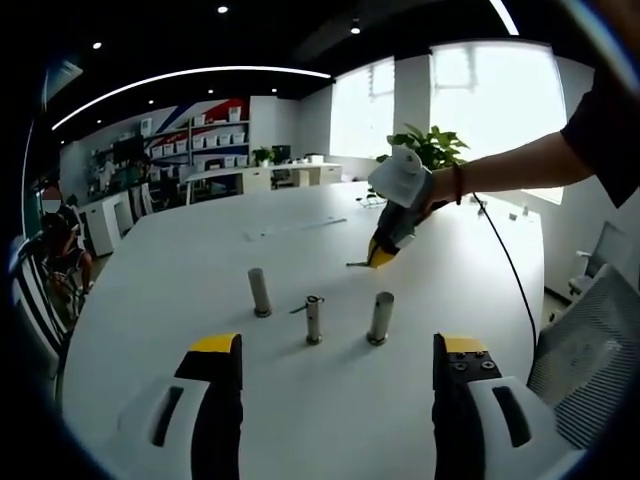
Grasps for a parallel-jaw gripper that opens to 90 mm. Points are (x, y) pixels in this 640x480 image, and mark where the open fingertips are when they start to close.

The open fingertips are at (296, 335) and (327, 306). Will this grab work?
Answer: Yes

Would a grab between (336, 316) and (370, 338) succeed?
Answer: No

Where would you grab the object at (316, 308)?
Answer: [[297, 321], [331, 320]]

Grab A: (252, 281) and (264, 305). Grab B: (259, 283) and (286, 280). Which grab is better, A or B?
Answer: A

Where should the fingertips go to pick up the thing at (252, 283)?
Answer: [[243, 295], [275, 289]]

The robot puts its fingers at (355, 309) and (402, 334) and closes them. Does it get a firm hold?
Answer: Yes

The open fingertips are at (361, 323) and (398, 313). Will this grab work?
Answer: Yes

